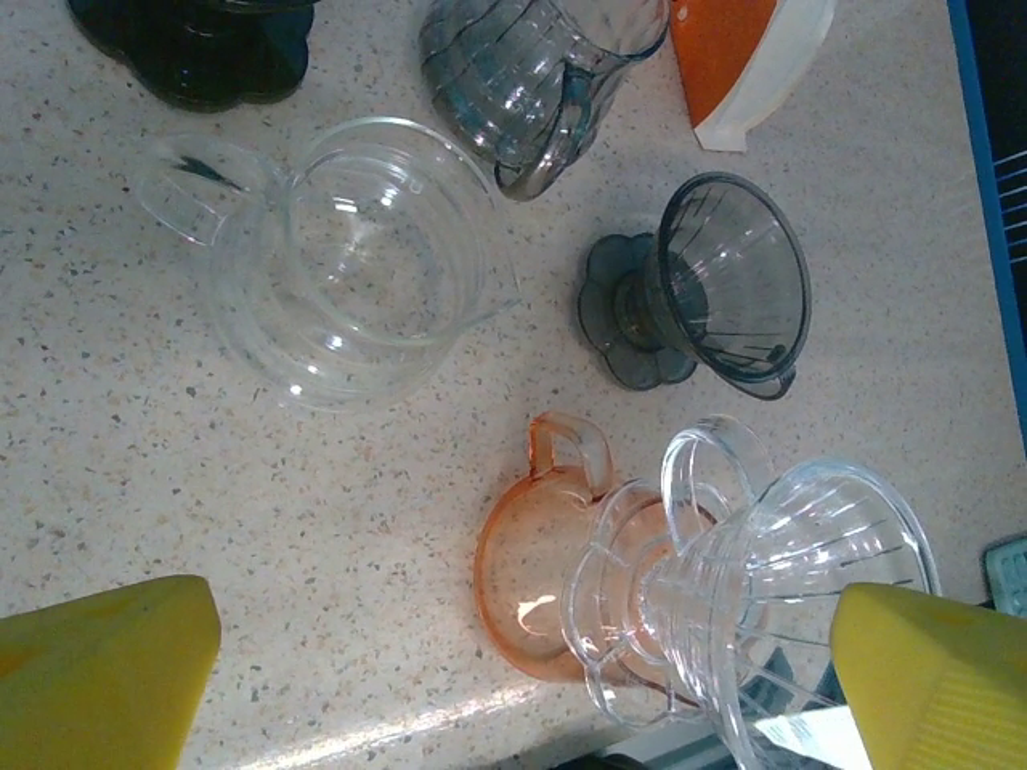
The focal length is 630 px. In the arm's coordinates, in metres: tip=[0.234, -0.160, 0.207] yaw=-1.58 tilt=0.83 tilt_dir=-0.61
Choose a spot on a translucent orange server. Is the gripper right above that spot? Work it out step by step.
Translucent orange server: pixel (538, 562)
Spot straight below the gripper: (275, 539)
Gap right in the picture ~ 0.129 m
Gap up in the picture ~ -0.015 m
Picture right, in the arm's axes = (cos(yaw), sin(yaw)) = (cos(-1.58), sin(-1.58)) = (-0.009, -1.000)
Picture up, in the arm's axes = (-sin(yaw), cos(yaw)) = (1.000, -0.009)
Move = gap right * picture right + gap up * picture up = 0.129 * (-0.009, -1.000) + (-0.015) * (1.000, -0.009) = (-0.016, -0.129) m
Target = tip + move = (0.234, -0.160) + (-0.016, -0.129) = (0.218, -0.289) m
Length of the move = sqrt((-0.016)**2 + (-0.129)**2) = 0.130 m
Lined up (within 0.02 m)? 0.130 >= 0.02, so no
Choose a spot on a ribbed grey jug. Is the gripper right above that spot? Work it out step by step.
Ribbed grey jug: pixel (530, 72)
Spot straight below the gripper: (275, 539)
Gap right in the picture ~ 0.082 m
Gap up in the picture ~ 0.205 m
Picture right, in the arm's axes = (cos(yaw), sin(yaw)) = (cos(-1.58), sin(-1.58)) = (-0.009, -1.000)
Picture up, in the arm's axes = (-sin(yaw), cos(yaw)) = (1.000, -0.009)
Move = gap right * picture right + gap up * picture up = 0.082 * (-0.009, -1.000) + 0.205 * (1.000, -0.009) = (0.204, -0.084) m
Target = tip + move = (0.234, -0.160) + (0.204, -0.084) = (0.438, -0.244) m
Length of the move = sqrt(0.204**2 + (-0.084)**2) = 0.221 m
Lined up (within 0.02 m)? 0.221 >= 0.02, so no
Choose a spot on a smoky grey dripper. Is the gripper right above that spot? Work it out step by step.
Smoky grey dripper: pixel (722, 281)
Spot straight below the gripper: (275, 539)
Gap right in the picture ~ 0.223 m
Gap up in the picture ~ 0.139 m
Picture right, in the arm's axes = (cos(yaw), sin(yaw)) = (cos(-1.58), sin(-1.58)) = (-0.009, -1.000)
Picture up, in the arm's axes = (-sin(yaw), cos(yaw)) = (1.000, -0.009)
Move = gap right * picture right + gap up * picture up = 0.223 * (-0.009, -1.000) + 0.139 * (1.000, -0.009) = (0.137, -0.224) m
Target = tip + move = (0.234, -0.160) + (0.137, -0.224) = (0.371, -0.384) m
Length of the move = sqrt(0.137**2 + (-0.224)**2) = 0.263 m
Lined up (within 0.02 m)? 0.263 >= 0.02, so no
